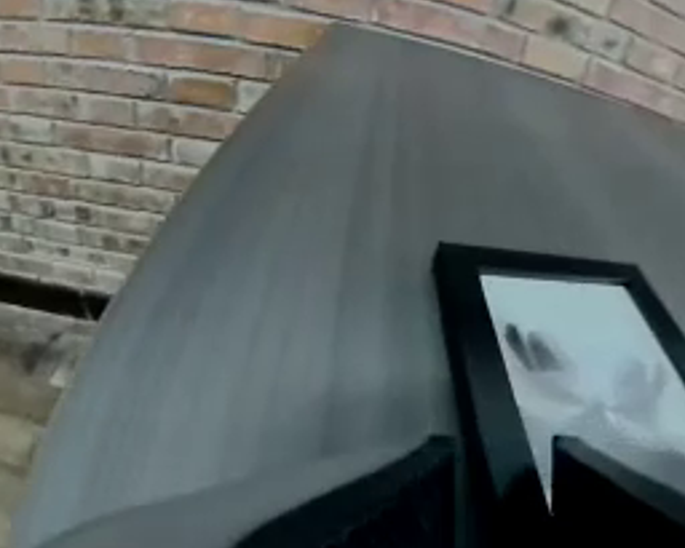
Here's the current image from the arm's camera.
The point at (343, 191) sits 23.5 cm from the camera.
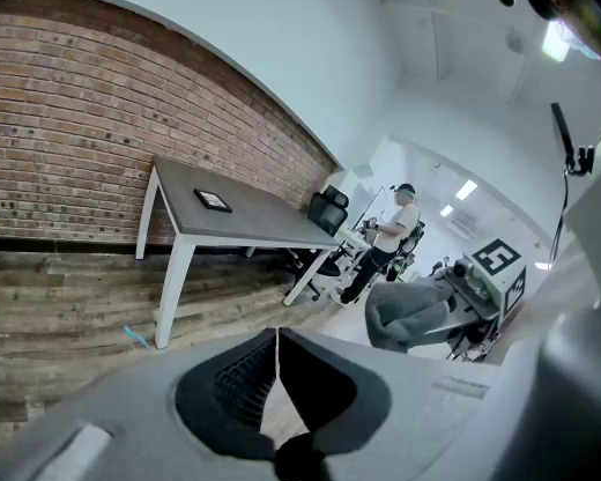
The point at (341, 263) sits 277.9 cm from the camera.
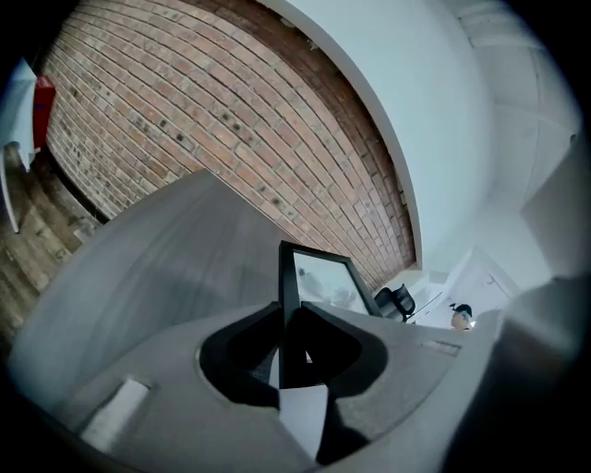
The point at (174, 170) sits 48.3 cm from the camera.
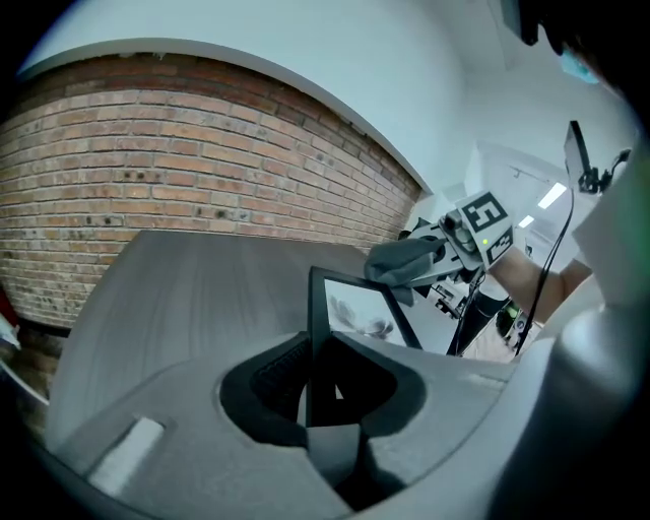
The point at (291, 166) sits 65.1 cm from the camera.
